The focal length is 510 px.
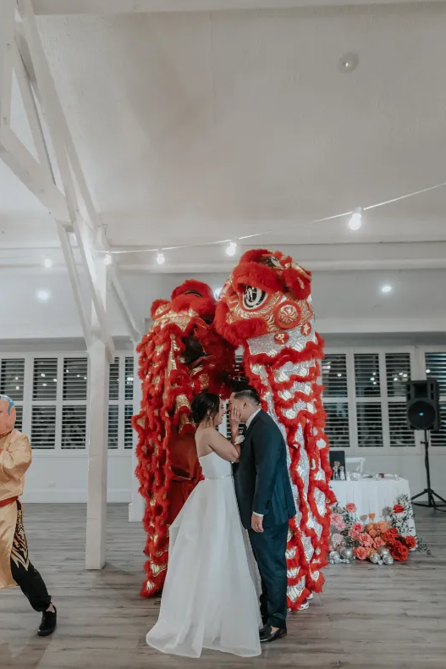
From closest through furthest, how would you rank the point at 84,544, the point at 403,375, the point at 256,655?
the point at 256,655 → the point at 84,544 → the point at 403,375

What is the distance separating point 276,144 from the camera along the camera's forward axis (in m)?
4.18

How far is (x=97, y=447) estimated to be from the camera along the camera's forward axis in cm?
430

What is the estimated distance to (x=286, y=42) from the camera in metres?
3.45

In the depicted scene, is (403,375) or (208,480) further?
(403,375)

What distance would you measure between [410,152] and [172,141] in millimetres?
1914

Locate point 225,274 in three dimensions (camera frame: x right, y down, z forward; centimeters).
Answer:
(3, -71, 615)

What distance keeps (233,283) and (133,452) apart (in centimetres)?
512

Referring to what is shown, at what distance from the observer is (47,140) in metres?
4.03

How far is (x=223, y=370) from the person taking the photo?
3.72m

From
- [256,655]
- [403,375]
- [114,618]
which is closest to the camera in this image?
[256,655]

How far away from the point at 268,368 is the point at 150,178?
217 centimetres

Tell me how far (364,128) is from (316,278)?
2540mm

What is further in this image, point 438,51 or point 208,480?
point 438,51

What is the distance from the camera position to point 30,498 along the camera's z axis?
8.13 metres

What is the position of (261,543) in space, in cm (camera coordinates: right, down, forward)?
(20, 112, 274)

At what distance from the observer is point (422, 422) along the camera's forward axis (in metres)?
6.54

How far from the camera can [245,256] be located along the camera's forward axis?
11.2ft

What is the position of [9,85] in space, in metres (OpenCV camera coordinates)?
(-0.97, -1.13, 2.35)

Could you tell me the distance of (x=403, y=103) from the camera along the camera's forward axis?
3823mm

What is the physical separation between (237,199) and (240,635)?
11.4ft

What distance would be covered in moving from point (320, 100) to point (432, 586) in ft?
11.9

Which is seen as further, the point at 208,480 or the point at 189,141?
the point at 189,141
